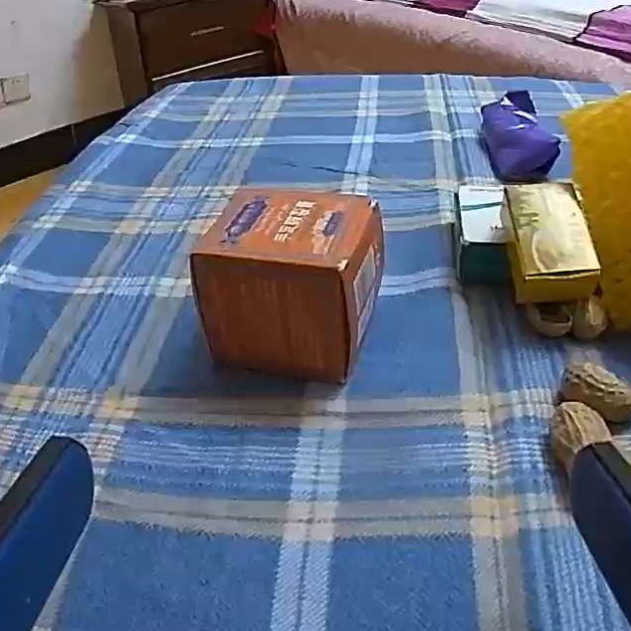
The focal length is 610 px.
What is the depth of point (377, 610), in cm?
12.6
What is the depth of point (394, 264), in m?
0.24
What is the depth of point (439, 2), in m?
1.26
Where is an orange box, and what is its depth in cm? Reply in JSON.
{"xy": [289, 268], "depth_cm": 17.1}
